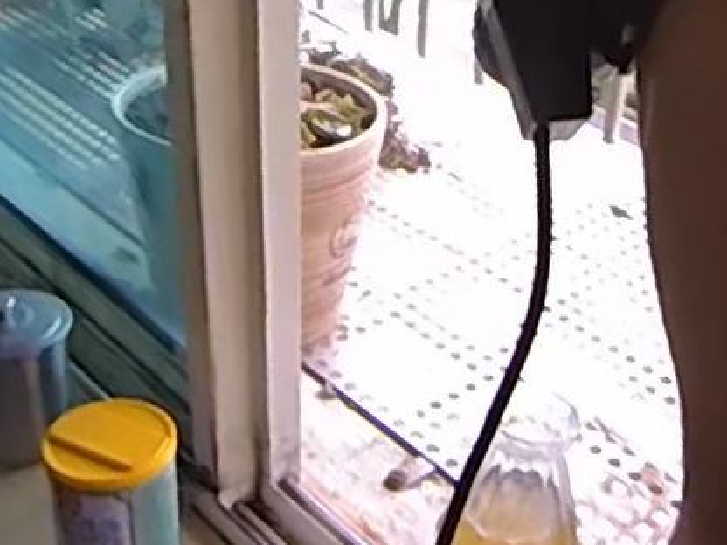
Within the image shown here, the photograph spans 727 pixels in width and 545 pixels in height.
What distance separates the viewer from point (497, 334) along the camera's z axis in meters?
0.974

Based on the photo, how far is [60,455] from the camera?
58.8cm

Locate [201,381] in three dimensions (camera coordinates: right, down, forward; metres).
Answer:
(-0.095, 0.065, 0.666)

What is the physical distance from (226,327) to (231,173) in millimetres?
101

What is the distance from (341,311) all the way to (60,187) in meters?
0.371

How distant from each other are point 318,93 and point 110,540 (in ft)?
1.548

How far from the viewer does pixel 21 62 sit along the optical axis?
1451mm

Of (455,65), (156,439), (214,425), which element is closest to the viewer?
(156,439)

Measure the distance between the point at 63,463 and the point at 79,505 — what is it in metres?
0.024

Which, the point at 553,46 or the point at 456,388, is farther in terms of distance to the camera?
the point at 456,388

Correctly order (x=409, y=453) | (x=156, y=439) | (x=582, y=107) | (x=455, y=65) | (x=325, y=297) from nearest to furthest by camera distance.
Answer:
(x=582, y=107)
(x=156, y=439)
(x=409, y=453)
(x=325, y=297)
(x=455, y=65)

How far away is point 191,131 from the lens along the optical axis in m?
0.577

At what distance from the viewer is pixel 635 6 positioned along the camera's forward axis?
0.271m

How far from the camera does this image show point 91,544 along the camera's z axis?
600 millimetres

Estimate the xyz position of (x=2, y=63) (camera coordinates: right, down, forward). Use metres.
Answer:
(-0.454, -0.267, 1.456)

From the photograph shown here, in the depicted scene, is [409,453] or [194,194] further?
[409,453]

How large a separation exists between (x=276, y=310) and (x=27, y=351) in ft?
0.534

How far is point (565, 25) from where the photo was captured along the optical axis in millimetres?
283

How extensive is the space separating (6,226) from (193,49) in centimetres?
46.4

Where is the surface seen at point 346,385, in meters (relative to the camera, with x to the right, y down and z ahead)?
(-0.013, 0.095, 0.913)

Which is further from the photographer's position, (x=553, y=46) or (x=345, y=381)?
(x=345, y=381)

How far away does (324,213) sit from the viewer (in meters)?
0.869

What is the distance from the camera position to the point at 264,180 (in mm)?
610
